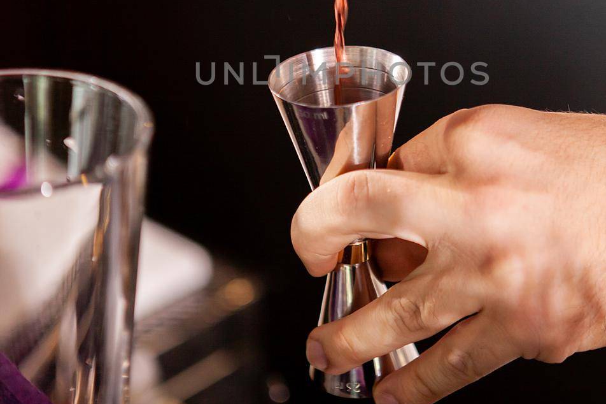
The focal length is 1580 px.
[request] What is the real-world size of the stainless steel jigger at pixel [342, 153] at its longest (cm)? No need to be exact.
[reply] 11
